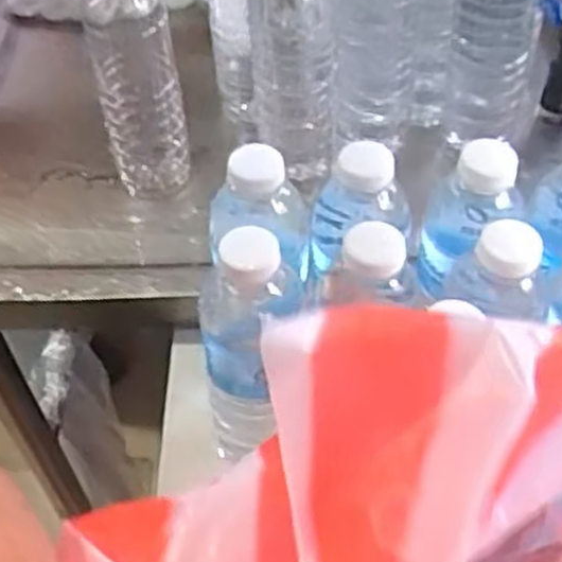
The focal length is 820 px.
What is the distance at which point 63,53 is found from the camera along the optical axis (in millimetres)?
809

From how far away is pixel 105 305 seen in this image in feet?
2.031

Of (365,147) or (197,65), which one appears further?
(197,65)

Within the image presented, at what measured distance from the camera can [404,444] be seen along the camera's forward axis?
22.4 centimetres

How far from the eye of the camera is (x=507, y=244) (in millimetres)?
425

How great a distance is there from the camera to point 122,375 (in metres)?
1.547

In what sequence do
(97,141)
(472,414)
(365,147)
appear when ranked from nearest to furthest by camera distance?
1. (472,414)
2. (365,147)
3. (97,141)

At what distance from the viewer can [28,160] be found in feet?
2.363

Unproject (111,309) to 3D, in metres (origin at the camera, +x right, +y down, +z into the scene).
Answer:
(-0.127, 0.021, 0.623)

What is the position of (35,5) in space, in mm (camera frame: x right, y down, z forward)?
(-248, -278, 828)

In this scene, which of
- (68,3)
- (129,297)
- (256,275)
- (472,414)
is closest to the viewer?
(472,414)

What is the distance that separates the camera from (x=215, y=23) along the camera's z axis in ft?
2.175

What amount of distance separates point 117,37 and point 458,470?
501 mm

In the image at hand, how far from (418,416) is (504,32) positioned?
19.18 inches

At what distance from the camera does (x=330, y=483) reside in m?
0.232

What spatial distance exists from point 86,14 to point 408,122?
35.1 cm

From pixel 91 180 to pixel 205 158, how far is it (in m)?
0.097

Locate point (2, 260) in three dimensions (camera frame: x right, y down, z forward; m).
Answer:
(-0.217, -0.016, 0.644)

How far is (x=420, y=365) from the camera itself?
226 millimetres

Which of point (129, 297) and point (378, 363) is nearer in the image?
point (378, 363)

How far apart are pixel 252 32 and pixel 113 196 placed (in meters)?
0.176

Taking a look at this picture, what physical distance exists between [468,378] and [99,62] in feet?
1.555

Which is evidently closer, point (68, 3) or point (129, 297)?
point (129, 297)
